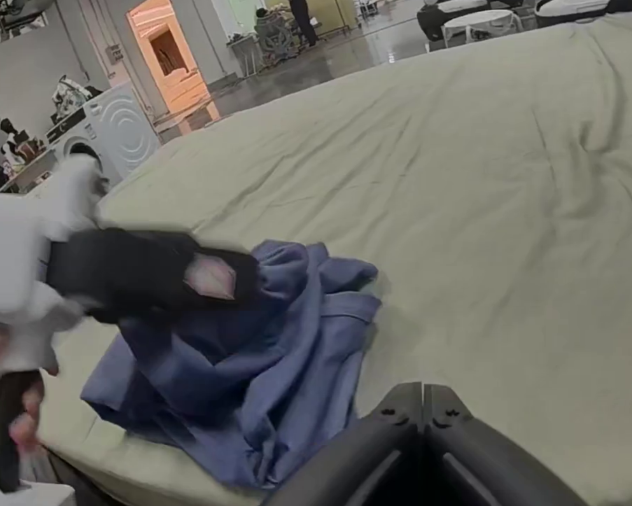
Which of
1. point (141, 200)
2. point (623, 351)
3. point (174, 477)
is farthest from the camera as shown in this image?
point (141, 200)

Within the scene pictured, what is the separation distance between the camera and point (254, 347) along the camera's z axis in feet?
0.87

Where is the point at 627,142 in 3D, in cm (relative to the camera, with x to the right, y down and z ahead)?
(31.6, -11.3, 31.1)

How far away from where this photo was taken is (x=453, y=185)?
38.5cm

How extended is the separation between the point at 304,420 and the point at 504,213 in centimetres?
23.4

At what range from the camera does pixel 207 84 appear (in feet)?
24.11

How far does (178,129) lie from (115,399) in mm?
6066

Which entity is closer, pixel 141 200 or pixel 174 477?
pixel 174 477

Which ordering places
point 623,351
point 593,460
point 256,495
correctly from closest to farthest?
point 593,460 → point 623,351 → point 256,495

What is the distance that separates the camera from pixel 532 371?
199mm

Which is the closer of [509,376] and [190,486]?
[509,376]

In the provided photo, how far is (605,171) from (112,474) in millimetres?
510

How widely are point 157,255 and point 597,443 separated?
0.24m

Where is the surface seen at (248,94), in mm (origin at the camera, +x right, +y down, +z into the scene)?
(-1052, -2246, 5479)

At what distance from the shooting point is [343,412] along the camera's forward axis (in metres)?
0.23

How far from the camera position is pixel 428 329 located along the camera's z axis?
26.1 centimetres

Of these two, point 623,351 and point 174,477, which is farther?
point 174,477

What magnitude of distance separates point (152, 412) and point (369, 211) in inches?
11.04

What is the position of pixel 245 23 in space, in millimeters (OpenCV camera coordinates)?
(-1618, -4432, 7047)

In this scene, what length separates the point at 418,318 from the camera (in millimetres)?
273

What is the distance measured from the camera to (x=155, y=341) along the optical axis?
0.23m

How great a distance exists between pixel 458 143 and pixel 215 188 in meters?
0.44

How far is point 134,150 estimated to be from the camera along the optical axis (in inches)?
112.38
